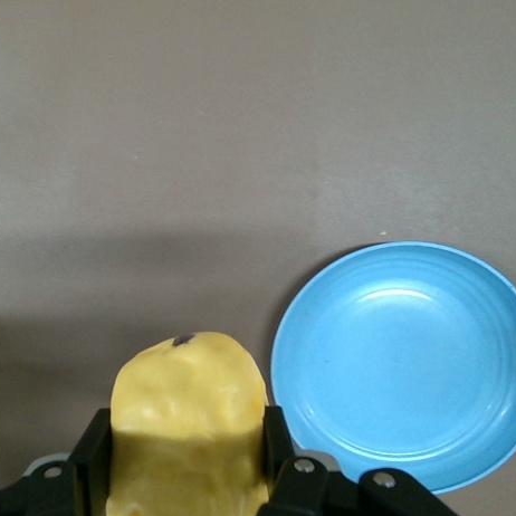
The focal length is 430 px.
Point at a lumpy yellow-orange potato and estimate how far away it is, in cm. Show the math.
Pixel: (189, 399)
Opposite edges: (113, 433), (261, 433)
Span in pixels = 261 - 113 = 148 px
True span ~ 4.7 cm
Distance from the camera = focal length * true span / span in pixels = 430 * 4.7 / 148 = 13.7 cm
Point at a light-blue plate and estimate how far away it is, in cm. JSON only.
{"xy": [410, 368], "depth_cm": 34.0}
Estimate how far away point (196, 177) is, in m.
0.355
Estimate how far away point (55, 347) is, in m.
0.388
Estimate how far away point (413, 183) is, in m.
0.331
